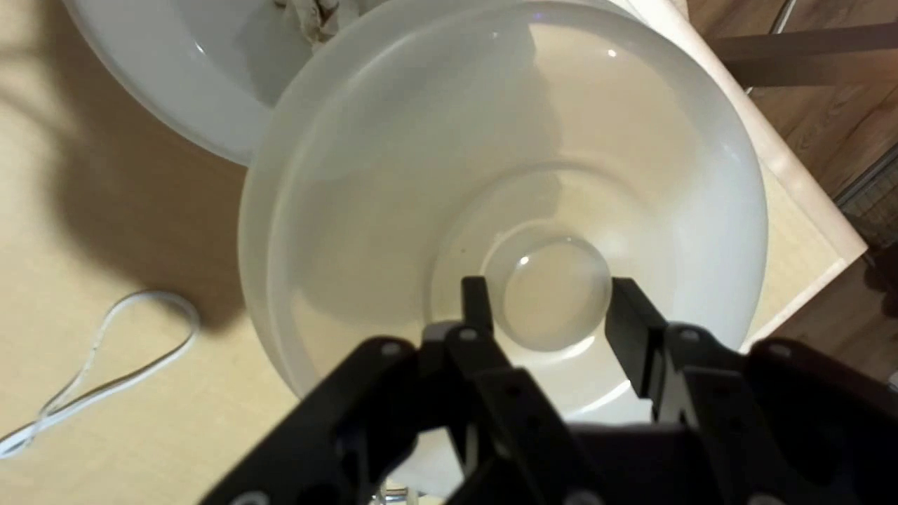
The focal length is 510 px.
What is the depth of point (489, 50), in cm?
16.1
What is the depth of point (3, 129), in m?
0.31
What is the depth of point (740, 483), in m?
0.07
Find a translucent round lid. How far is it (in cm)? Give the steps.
Location: (506, 144)
Endpoints: (249, 180), (766, 227)
Span in pixels = √((766 − 249)² + (227 − 180)²) = 519 px
Real span ≈ 18.3 cm
Depth = focal length × real span / span in pixels = 510 × 18.3 / 519 = 18.0 cm
